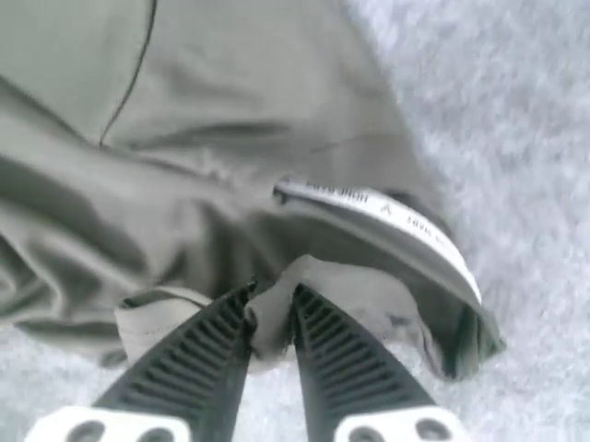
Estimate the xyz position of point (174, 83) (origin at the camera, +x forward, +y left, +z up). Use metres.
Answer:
(0.158, 0.049, 0.053)

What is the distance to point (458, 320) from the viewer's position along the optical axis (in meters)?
0.189

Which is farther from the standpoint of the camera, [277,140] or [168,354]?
[277,140]

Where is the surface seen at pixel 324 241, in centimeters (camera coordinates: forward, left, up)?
(17.4, -0.8, -0.8)

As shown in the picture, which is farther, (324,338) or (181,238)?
(181,238)

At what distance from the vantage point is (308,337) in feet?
0.345

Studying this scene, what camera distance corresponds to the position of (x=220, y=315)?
0.111 meters

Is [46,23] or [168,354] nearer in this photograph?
[168,354]

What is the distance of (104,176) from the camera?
0.538 feet

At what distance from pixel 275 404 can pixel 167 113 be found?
0.548 ft

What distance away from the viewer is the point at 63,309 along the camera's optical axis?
0.575 ft

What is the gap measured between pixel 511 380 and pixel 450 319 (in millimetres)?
69

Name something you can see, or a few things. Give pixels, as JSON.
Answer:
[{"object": "olive shirt", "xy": [231, 184]}]

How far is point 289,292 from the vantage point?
12.8cm

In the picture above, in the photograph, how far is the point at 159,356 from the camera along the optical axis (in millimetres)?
92

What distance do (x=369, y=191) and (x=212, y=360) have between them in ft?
0.297

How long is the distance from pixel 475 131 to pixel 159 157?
0.405ft

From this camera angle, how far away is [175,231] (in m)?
0.174
